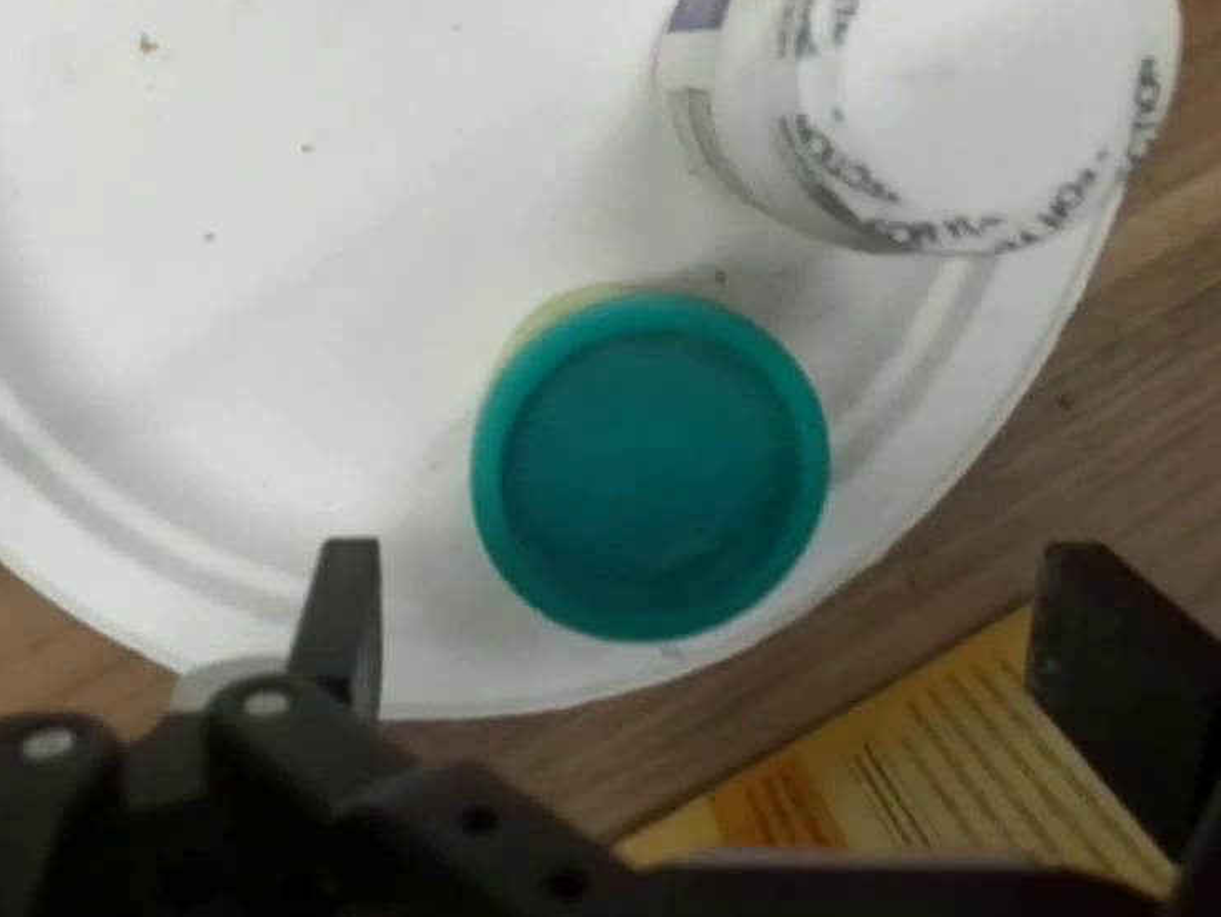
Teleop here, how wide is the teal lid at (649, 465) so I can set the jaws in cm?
Something like 5.0 centimetres.

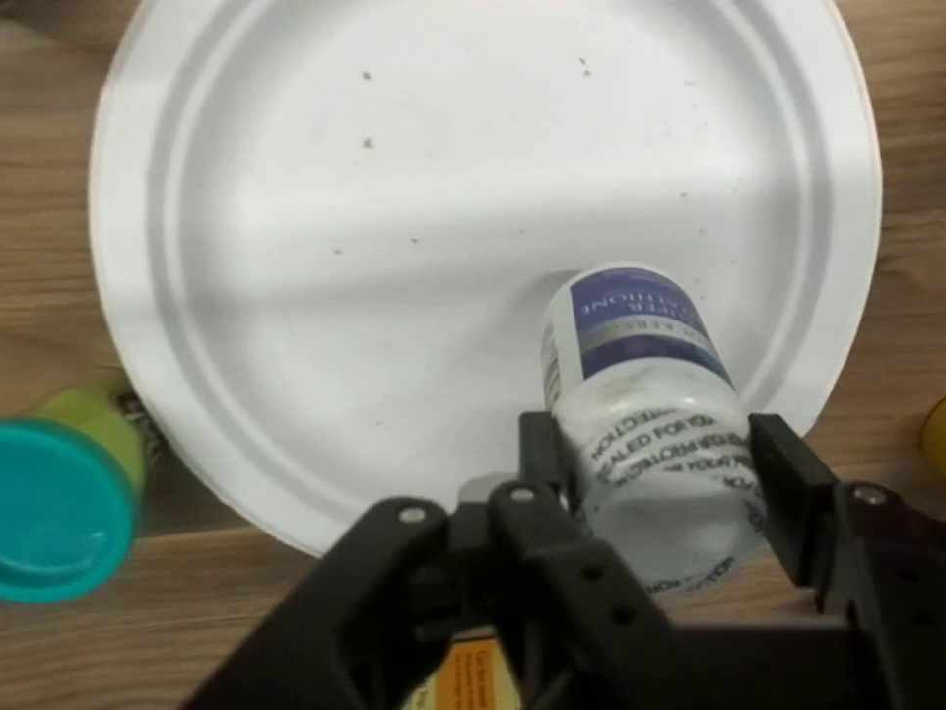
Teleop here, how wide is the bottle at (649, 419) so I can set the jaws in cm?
Something like 3.8 centimetres.

